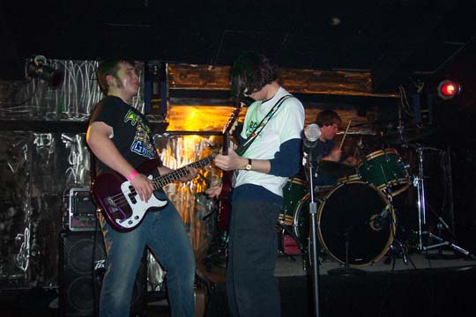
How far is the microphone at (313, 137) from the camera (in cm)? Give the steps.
Edges: (312, 123), (312, 148)
Physical span across the view ≈ 8.1 cm
Span in the image = 148 - 123 = 25 px
Focal length ≈ 500 px
Depth = focal length * physical span / span in the image = 500 * 8.1 / 25 = 162.0 cm
